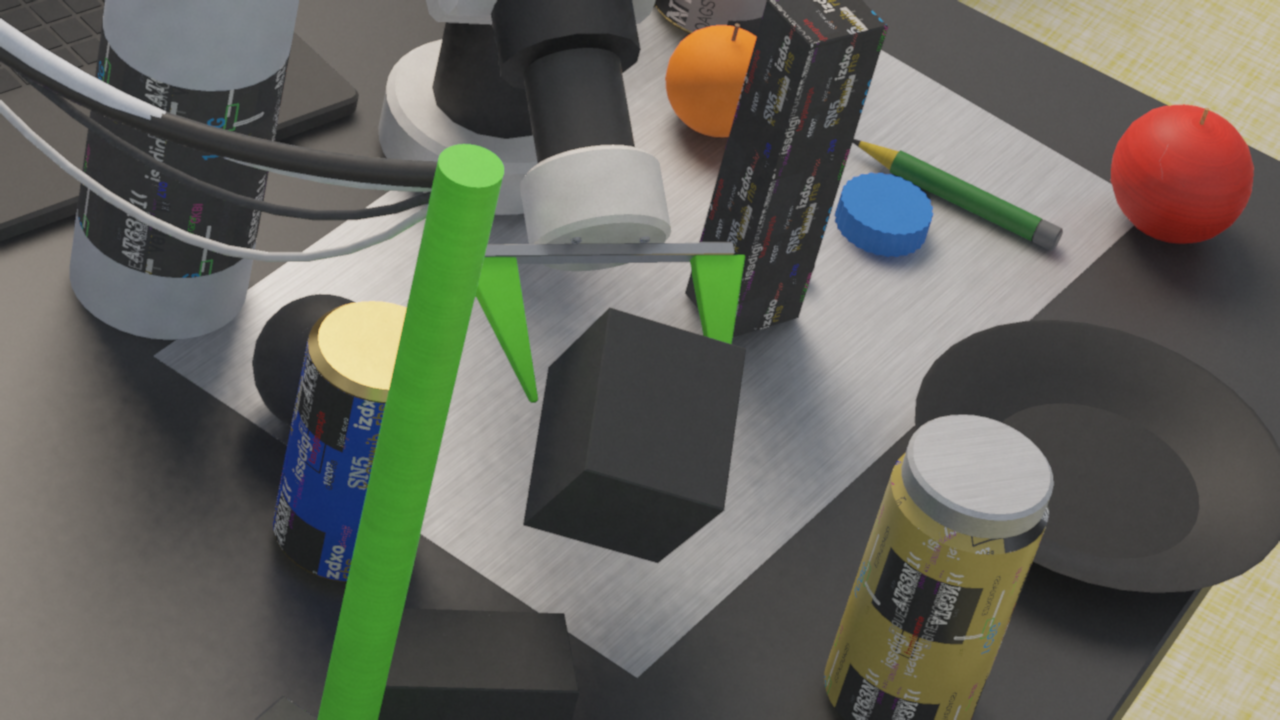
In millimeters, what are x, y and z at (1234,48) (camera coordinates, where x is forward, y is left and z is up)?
(3611, -572, 300)

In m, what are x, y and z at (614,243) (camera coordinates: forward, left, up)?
(1.716, 0.012, 0.053)

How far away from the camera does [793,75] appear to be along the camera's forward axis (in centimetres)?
179.9

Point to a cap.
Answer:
[883, 214]

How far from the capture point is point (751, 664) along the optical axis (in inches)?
68.46

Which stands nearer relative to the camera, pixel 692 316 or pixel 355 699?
pixel 355 699

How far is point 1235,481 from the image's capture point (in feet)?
6.190

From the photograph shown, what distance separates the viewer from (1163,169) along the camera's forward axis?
6.546ft

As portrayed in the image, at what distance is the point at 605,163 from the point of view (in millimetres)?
1697

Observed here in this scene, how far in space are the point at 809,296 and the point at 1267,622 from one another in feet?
3.853

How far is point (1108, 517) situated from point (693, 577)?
225 mm

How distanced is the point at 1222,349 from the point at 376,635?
0.625 m

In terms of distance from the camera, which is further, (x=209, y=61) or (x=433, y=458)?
(x=209, y=61)

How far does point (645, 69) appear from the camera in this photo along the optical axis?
2061mm

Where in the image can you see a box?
(635, 436)

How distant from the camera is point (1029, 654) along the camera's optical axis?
5.844 feet

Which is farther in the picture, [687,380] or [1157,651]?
[1157,651]

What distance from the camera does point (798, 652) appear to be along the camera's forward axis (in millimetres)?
1751

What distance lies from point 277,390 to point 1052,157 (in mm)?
527
